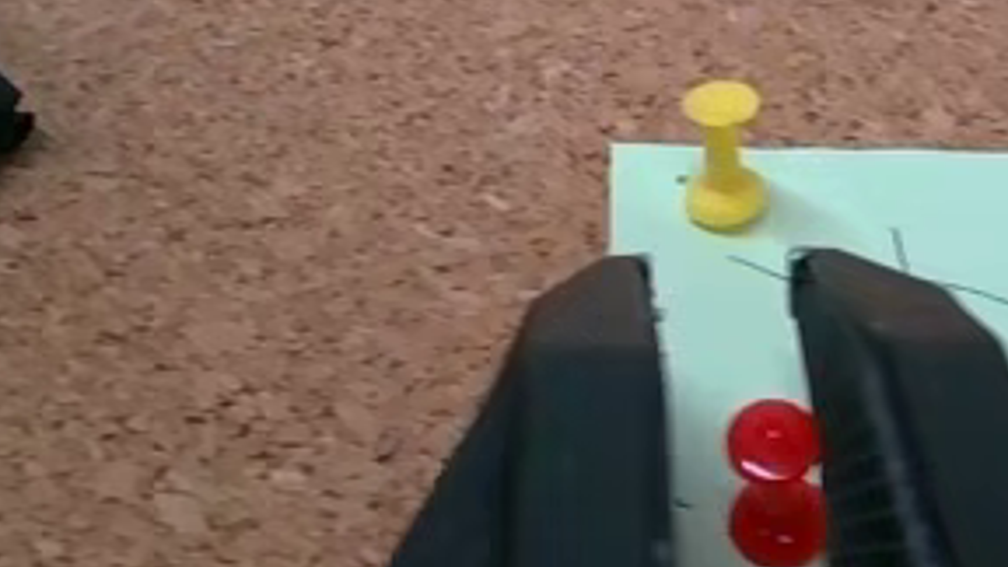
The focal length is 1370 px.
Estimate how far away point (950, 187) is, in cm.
13.3
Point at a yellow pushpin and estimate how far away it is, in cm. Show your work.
Position in the image: (722, 106)
Edges: (722, 81), (727, 228)
Span in the image = sqrt((727 - 722)^2 + (228 - 81)^2) = 147 px
Physical span ≈ 1.4 cm
Distance from the camera = focal length * physical span / span in the image = 1370 * 1.4 / 147 = 13.0 cm
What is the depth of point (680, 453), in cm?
10.9
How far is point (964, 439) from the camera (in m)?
0.073
